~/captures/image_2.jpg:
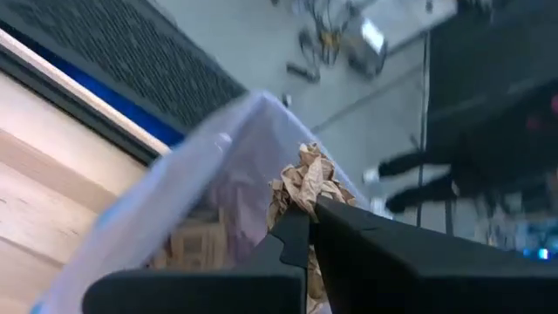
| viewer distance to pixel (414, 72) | 3.64m |
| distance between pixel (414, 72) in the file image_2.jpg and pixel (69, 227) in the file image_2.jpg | 4.05m |
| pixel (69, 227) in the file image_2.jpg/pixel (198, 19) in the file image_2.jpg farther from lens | pixel (198, 19) in the file image_2.jpg |
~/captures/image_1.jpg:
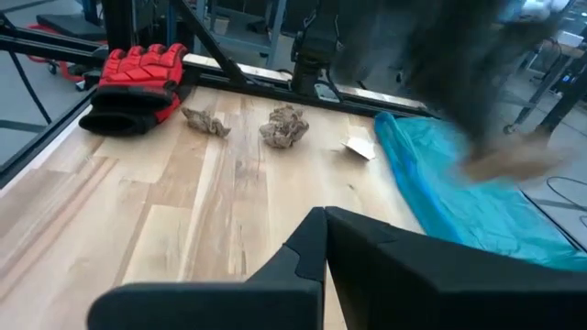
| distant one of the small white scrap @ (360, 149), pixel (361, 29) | the small white scrap @ (360, 149) |
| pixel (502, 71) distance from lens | 0.21m |
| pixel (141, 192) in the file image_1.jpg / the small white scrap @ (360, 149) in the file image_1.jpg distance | 0.37m |
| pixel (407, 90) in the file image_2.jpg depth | 3.29m |
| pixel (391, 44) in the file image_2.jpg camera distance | 2.94m |
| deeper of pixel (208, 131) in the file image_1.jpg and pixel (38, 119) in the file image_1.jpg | pixel (38, 119) in the file image_1.jpg |
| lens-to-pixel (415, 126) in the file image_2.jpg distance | 3.18m |
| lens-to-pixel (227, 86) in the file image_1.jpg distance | 0.61m |
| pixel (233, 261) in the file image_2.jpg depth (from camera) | 0.31m |
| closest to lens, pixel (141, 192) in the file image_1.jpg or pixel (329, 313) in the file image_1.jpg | pixel (329, 313) in the file image_1.jpg |
